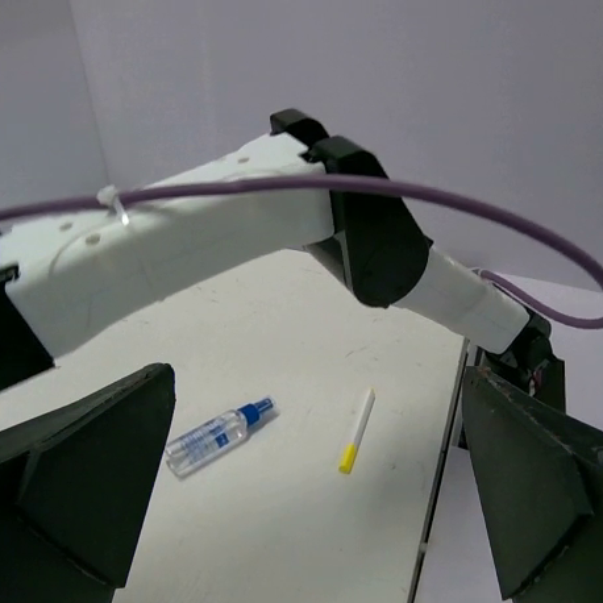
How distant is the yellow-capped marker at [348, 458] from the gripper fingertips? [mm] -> I estimate 423 mm.
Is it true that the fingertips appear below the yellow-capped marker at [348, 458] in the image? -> No.
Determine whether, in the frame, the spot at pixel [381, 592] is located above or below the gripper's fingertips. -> In the frame, the spot at pixel [381, 592] is below the gripper's fingertips.
